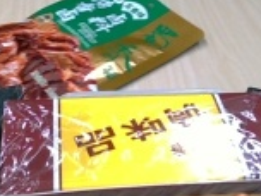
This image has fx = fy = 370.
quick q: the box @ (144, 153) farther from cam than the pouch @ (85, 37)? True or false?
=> False.
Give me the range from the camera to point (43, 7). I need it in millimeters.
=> Roughly 459 mm.
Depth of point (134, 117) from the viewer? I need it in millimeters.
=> Estimated at 81 mm.
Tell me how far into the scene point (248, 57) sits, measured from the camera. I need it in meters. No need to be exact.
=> About 0.43 m from the camera.
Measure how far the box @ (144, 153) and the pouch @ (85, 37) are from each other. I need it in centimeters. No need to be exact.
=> About 35 cm.
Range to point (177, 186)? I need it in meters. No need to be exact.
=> I'd say 0.07 m.
